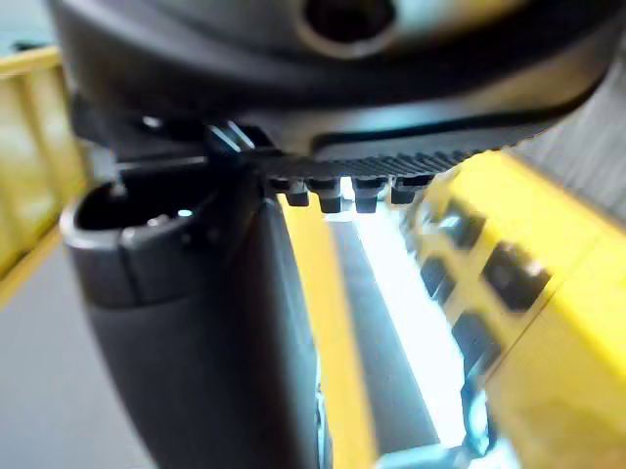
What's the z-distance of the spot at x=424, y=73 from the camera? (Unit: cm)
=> Roughly 5.0 centimetres
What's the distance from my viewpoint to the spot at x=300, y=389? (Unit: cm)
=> Roughly 7.5 centimetres
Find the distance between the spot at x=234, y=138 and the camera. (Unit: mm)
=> Roughly 61 millimetres
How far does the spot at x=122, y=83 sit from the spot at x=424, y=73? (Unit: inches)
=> Roughly 2.1 inches
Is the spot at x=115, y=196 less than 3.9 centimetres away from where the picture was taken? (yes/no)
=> No
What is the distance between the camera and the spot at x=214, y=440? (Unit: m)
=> Roughly 0.061 metres
